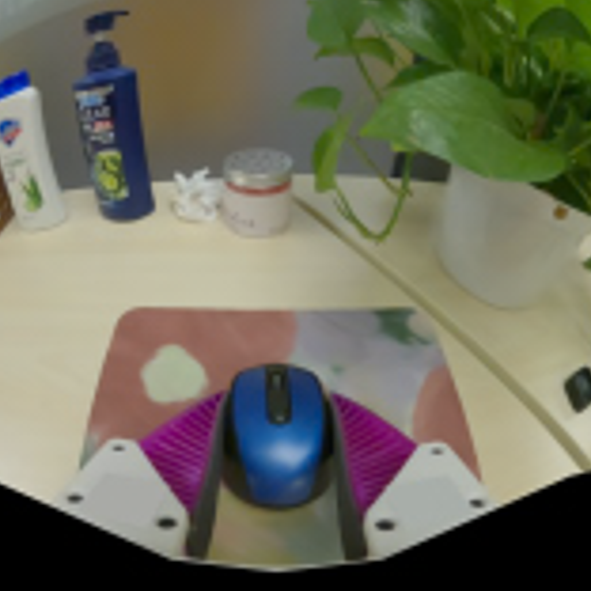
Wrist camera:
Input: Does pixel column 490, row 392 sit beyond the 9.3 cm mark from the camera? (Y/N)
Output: Y.
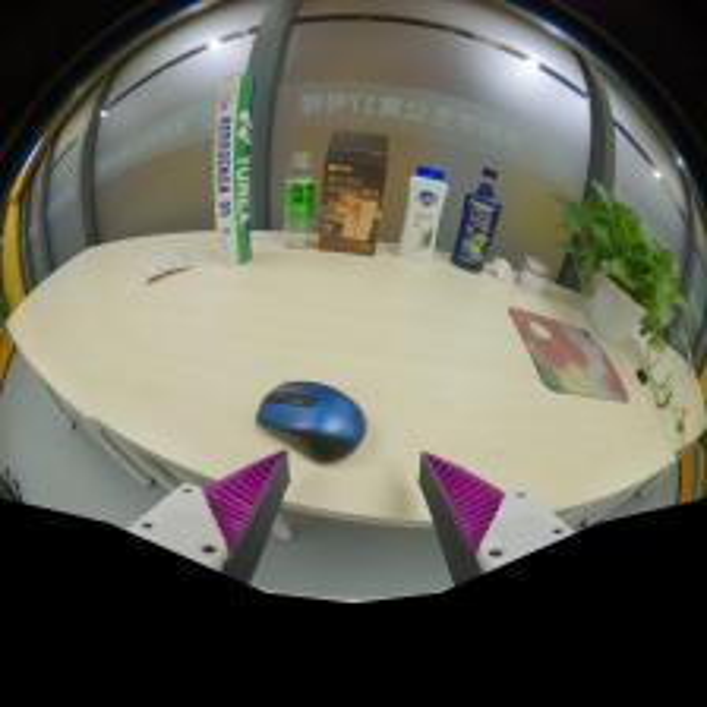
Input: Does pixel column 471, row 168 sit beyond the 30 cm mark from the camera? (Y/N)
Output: Y.
